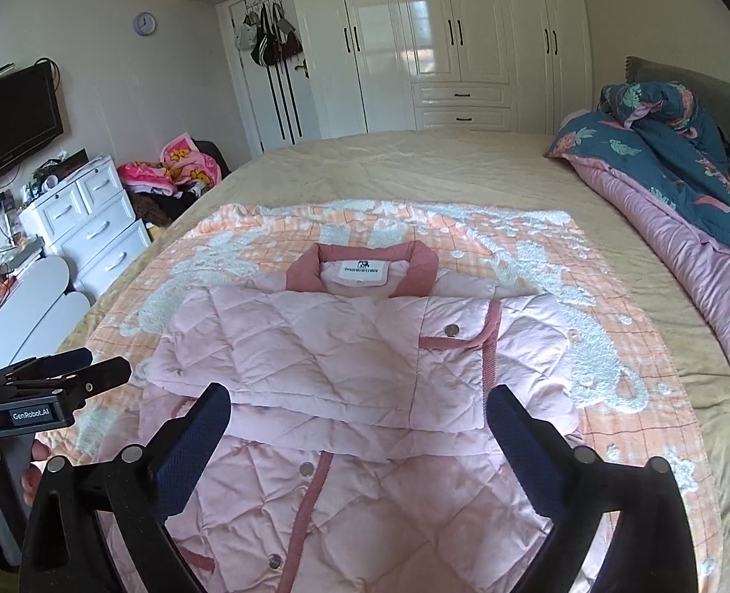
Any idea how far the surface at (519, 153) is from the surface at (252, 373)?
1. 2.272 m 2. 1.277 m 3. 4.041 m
2.
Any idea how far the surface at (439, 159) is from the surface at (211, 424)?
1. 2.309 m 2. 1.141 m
2.
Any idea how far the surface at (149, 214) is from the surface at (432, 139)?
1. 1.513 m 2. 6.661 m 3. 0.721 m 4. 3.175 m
1.
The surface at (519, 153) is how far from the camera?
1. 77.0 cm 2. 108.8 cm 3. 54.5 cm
2.
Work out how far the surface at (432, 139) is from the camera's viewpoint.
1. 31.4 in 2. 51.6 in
2.
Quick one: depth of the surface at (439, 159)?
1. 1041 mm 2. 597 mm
1.
